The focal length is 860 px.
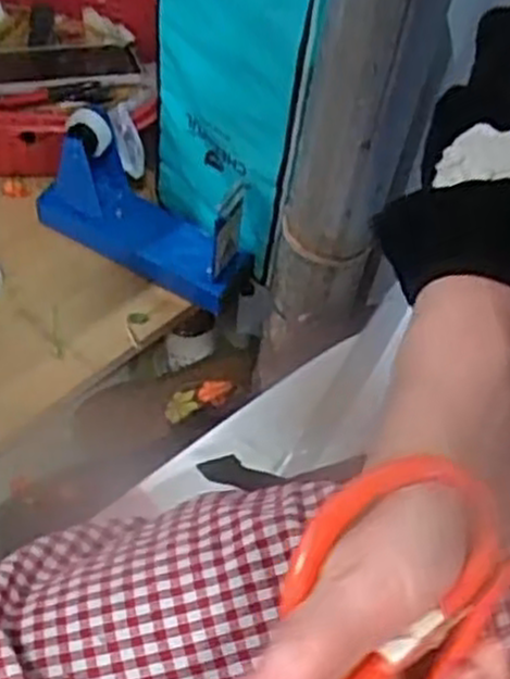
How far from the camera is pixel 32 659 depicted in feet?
1.339

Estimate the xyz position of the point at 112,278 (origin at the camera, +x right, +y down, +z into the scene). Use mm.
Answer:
(-133, -55, 807)

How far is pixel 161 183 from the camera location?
851 mm

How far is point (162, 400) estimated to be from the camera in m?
0.998

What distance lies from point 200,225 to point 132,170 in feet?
0.260

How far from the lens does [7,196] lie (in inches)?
33.01

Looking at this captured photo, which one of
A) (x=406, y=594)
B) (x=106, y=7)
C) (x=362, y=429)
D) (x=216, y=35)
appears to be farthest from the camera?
(x=106, y=7)

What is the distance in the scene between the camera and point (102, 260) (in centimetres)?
81.1

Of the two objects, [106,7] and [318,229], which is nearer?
[318,229]

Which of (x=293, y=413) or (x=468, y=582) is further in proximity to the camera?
(x=293, y=413)

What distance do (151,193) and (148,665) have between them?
54.4 centimetres

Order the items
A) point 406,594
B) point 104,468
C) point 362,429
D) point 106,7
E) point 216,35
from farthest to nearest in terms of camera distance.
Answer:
point 104,468 → point 106,7 → point 216,35 → point 362,429 → point 406,594

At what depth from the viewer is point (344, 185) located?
0.639 meters

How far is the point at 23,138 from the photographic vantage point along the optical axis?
2.599ft

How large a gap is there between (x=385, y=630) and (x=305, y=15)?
0.478 meters

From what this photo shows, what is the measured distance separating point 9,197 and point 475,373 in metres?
0.634

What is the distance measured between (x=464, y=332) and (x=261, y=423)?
1.142ft

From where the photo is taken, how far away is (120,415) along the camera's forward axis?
3.260 ft

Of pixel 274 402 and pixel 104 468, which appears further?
pixel 104 468

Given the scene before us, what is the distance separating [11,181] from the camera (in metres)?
0.843

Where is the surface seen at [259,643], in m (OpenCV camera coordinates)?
(0.002, 0.148, 0.402)

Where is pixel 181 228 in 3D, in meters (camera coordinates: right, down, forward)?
(-0.069, -0.101, 0.809)

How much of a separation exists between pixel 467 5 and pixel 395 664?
479 millimetres
